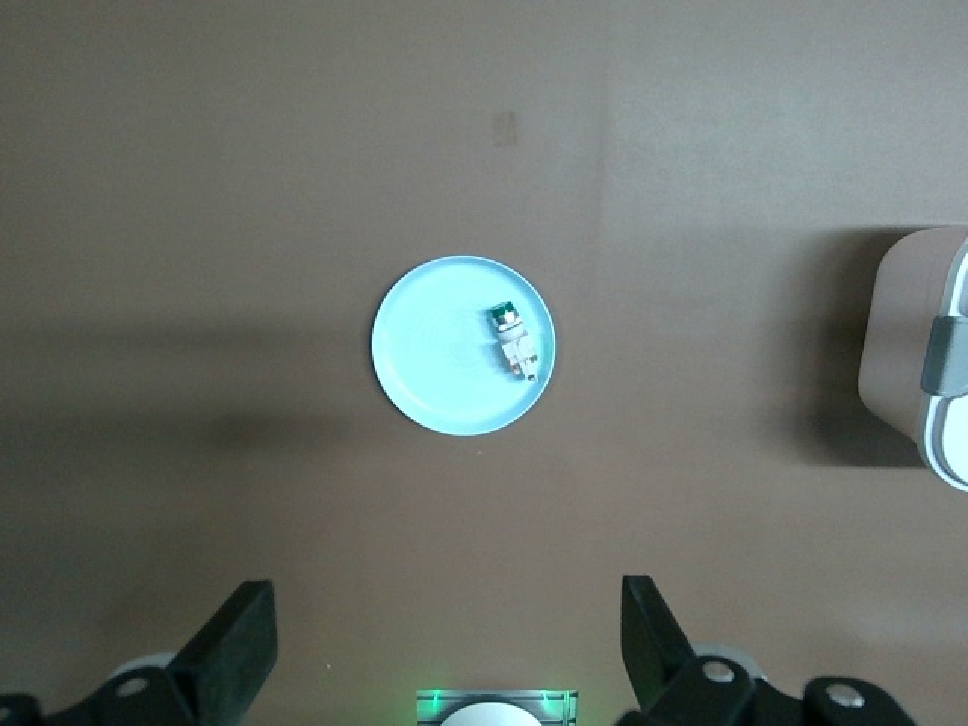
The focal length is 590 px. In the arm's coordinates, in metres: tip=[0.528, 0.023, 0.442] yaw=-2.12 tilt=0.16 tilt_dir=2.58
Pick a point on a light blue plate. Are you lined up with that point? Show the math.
Light blue plate: at (445, 374)
Where the gripper would land: (479, 320)
Error right in the image ~ -0.037 m
Error up in the image ~ -0.055 m
Image right, in the arm's axes = (cos(yaw), sin(yaw)) = (cos(-2.12), sin(-2.12)) = (-0.522, -0.853)
Image up, in the arm's axes = (-sin(yaw), cos(yaw)) = (0.853, -0.522)
Move = error right * image right + error up * image up = -0.037 * (-0.522, -0.853) + (-0.055) * (0.853, -0.522) = (-0.028, 0.060) m
Target = tip + move = (0.528, 0.023) + (-0.028, 0.060) = (0.500, 0.083) m
Distance to move = sqrt((-0.028)**2 + 0.060**2) = 0.066 m
Lined up (within 0.02 m)? 0.066 >= 0.02, so no
